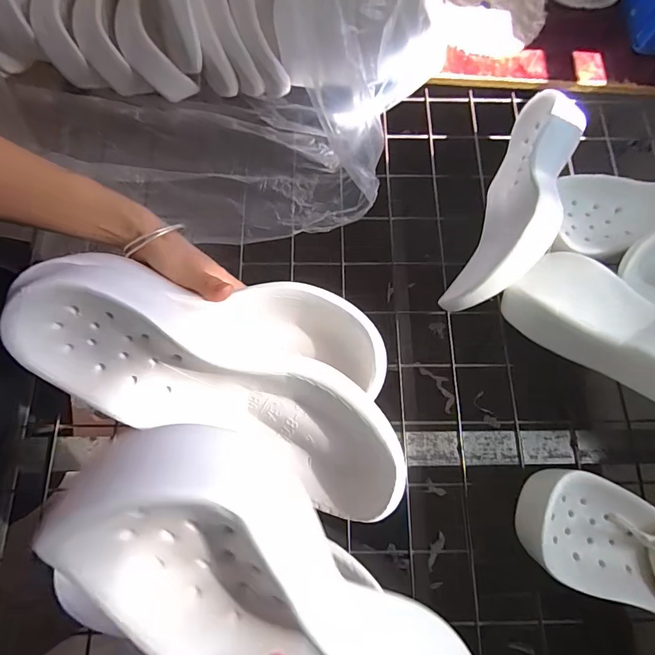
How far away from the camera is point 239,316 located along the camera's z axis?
0.330 meters

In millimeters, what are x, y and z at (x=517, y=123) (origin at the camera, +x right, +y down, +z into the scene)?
(256, -276, 554)

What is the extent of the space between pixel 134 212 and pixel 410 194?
36.1 centimetres

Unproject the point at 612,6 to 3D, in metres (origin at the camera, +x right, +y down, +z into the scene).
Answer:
(0.427, -0.480, 0.615)

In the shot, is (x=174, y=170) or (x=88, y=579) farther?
(x=174, y=170)

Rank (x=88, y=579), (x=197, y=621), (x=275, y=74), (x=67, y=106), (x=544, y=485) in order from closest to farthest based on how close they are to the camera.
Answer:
(x=88, y=579) < (x=197, y=621) < (x=544, y=485) < (x=275, y=74) < (x=67, y=106)

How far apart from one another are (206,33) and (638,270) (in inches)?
22.87

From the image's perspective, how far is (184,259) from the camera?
14.09 inches

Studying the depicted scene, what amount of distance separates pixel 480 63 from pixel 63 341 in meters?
0.638

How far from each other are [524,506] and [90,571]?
397mm

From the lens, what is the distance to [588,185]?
1.685ft

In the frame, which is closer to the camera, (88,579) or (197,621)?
(88,579)

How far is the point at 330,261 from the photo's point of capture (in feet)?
1.740

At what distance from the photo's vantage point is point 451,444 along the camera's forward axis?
18.38 inches

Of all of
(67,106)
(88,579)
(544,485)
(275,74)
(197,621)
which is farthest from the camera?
(67,106)

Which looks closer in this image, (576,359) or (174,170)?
(576,359)

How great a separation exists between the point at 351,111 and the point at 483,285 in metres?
0.285

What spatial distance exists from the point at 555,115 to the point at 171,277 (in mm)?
452

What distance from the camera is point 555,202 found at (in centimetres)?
42.7

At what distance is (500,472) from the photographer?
0.497 m

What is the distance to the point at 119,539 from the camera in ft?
0.619

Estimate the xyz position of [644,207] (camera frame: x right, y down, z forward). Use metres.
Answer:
(0.399, -0.151, 0.517)

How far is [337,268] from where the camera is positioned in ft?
1.736
